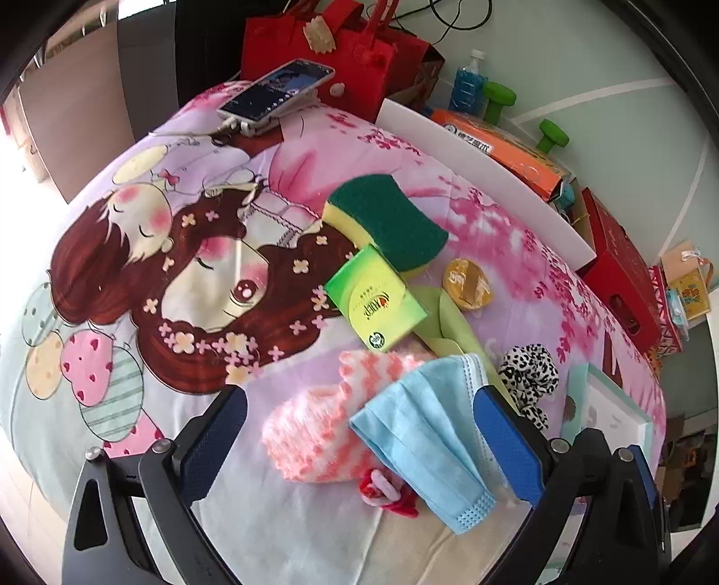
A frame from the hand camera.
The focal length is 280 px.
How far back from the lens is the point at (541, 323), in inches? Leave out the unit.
10.4
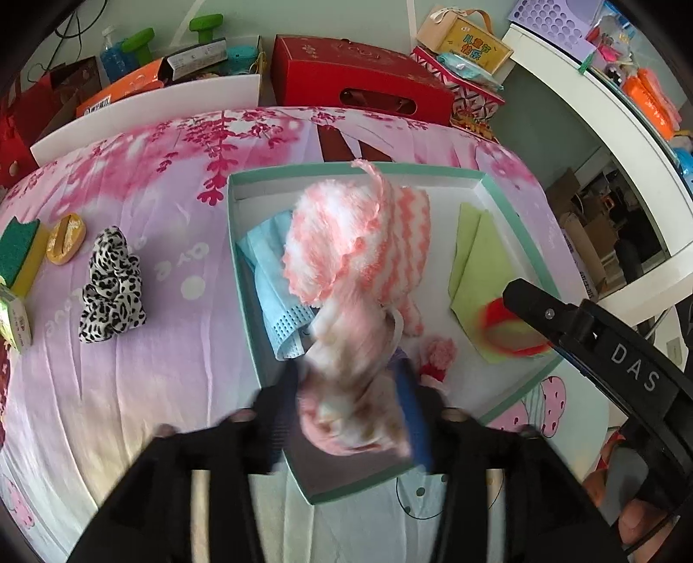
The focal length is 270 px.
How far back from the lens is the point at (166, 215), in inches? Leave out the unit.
7.2
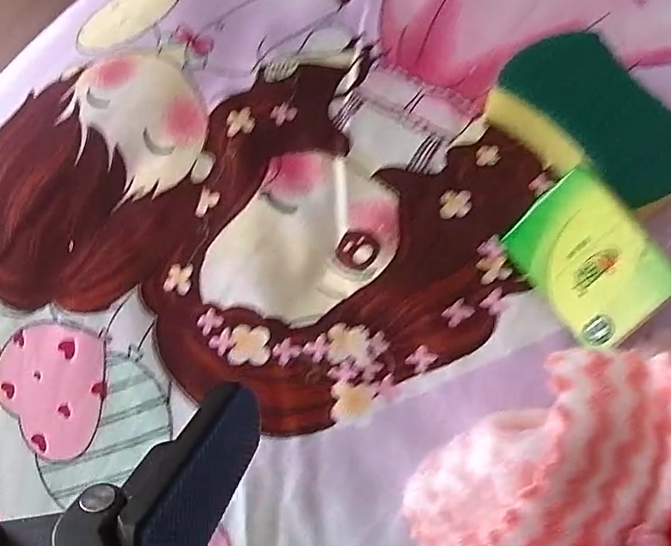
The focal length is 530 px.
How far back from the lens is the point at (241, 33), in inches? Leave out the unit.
10.3
